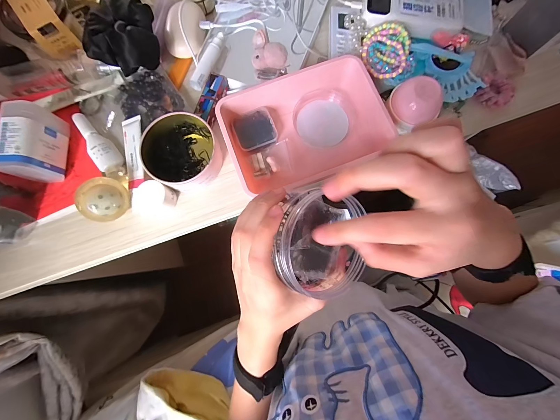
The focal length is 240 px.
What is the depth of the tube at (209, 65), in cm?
33.4
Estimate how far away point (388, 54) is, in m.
0.319
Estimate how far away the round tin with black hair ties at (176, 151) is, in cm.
32.5
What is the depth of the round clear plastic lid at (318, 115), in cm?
33.9
